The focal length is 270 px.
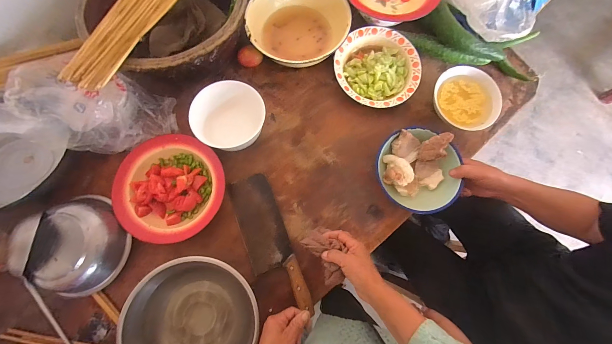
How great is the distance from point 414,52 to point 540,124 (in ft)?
4.362

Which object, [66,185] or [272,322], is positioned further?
[66,185]

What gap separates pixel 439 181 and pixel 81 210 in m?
0.708

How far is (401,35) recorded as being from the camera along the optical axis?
0.664 metres

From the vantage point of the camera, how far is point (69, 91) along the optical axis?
48.2cm

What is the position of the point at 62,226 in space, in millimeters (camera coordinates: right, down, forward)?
(-434, 97, 476)

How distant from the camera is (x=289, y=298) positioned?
0.562 m

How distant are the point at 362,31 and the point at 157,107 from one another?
507 mm

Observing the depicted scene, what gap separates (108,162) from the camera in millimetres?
568

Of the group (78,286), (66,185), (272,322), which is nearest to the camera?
(272,322)

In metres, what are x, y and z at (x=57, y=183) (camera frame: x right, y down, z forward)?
(-0.490, 0.023, 0.525)

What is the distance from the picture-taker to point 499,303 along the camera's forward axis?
0.591m

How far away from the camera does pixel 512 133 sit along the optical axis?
1.426 m

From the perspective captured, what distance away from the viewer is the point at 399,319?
37.8 cm

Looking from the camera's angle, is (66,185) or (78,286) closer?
(78,286)

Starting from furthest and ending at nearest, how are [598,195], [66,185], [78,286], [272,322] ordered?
1. [598,195]
2. [66,185]
3. [78,286]
4. [272,322]

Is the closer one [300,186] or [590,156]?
[300,186]

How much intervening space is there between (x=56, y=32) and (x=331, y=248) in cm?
79.9

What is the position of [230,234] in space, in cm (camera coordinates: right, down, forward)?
(-16.3, 13.4, 57.2)

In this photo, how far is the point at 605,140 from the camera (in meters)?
1.453

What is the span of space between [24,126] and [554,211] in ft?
3.408

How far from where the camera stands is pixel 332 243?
47.3 cm

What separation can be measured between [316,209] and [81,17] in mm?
610
